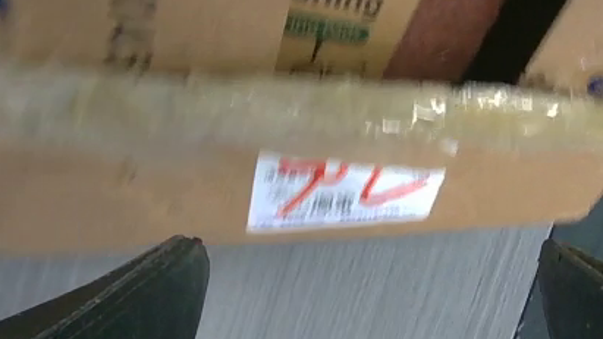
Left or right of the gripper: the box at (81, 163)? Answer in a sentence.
Aligning the TCP with the box at (81, 163) requires a shift to the left.
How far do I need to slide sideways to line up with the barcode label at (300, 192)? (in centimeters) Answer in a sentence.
Laterally, the barcode label at (300, 192) lies away from the gripper tips by 2.6 centimeters left.
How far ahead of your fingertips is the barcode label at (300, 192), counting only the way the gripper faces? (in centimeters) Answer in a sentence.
Only counting the approach direction, the barcode label at (300, 192) is forward of the fingertip plane by 4.6 centimeters.
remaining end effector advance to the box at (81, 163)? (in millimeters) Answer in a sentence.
The fingertips would draw level with the box at (81, 163) after a forward move of 29 millimeters.
